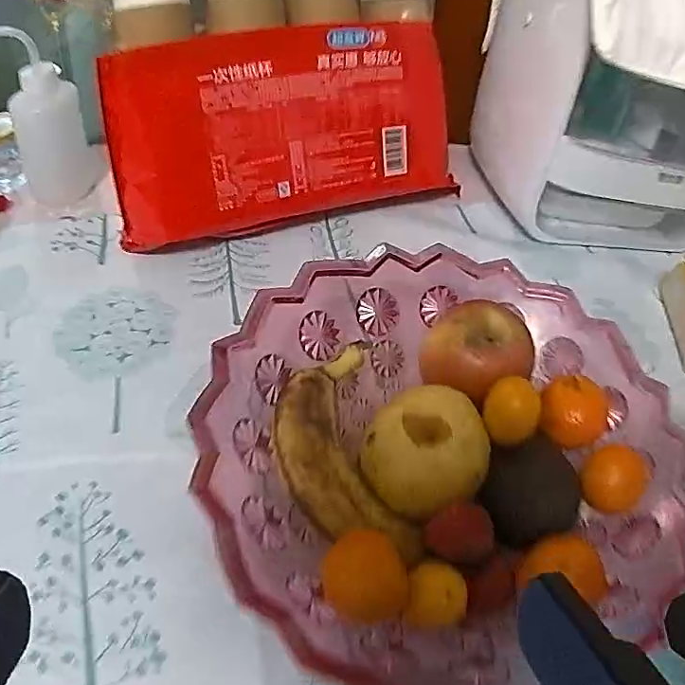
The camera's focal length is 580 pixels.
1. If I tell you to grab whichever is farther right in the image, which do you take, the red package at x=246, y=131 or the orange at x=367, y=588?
the orange
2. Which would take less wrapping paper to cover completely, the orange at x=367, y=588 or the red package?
the orange
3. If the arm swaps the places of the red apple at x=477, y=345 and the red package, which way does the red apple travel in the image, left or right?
left
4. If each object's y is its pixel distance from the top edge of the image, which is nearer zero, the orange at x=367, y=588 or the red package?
the red package
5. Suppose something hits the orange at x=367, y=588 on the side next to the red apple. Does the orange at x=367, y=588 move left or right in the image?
left
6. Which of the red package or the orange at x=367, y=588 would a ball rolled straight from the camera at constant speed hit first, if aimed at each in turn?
the orange
